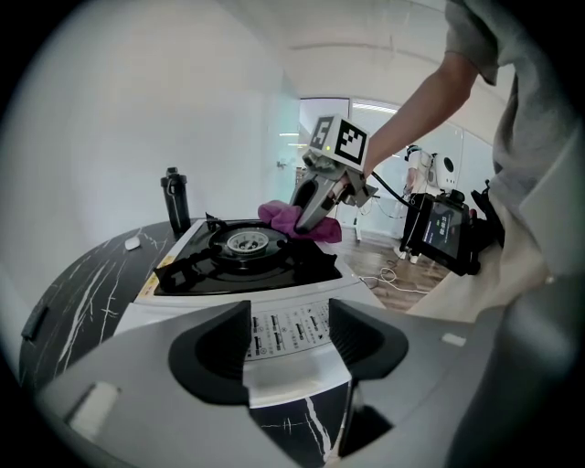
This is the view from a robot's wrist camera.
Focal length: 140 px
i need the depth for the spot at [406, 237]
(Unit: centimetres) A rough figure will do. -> 167
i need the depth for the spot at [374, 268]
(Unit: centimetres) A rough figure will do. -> 156
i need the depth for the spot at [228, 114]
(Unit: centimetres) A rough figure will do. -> 92
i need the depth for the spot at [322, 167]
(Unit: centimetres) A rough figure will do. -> 21
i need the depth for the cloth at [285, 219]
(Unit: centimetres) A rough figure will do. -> 24
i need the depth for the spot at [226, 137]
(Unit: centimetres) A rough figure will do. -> 100
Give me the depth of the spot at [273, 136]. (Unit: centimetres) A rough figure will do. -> 160
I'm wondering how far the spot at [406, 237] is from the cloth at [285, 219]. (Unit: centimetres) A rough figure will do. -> 219
